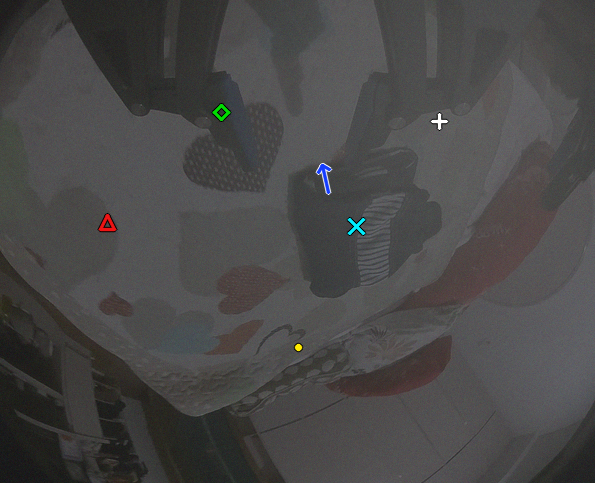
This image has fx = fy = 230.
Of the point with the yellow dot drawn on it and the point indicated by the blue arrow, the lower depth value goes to the point indicated by the blue arrow.
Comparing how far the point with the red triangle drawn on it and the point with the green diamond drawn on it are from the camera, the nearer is the point with the green diamond drawn on it.
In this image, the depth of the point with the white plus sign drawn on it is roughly 22.7 centimetres.
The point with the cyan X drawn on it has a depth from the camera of 20.8 centimetres.
